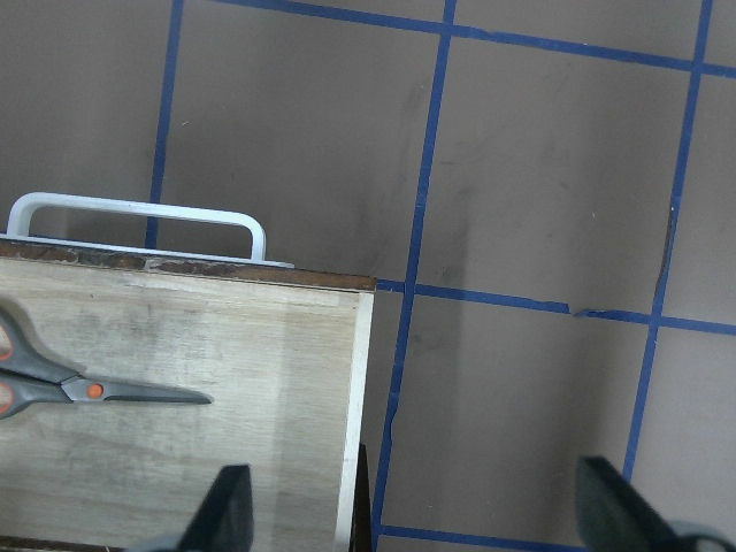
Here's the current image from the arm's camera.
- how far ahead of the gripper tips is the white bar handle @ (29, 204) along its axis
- 7.6in or so.
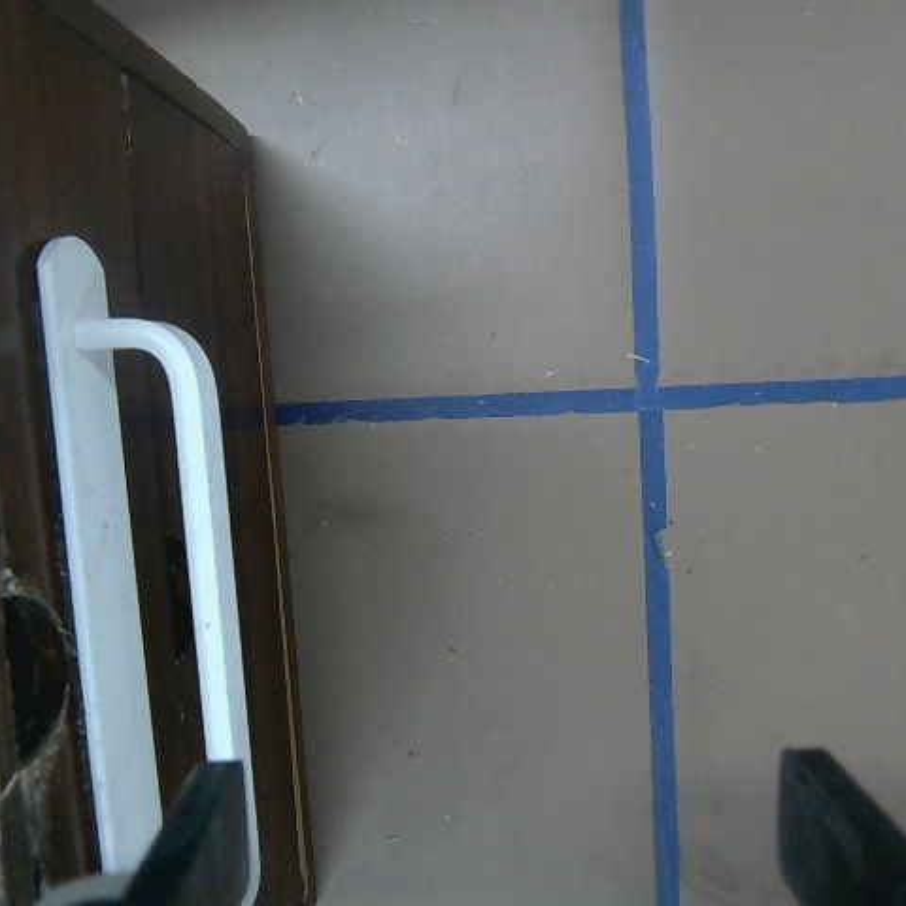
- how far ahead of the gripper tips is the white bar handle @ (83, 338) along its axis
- 2.3in or so.
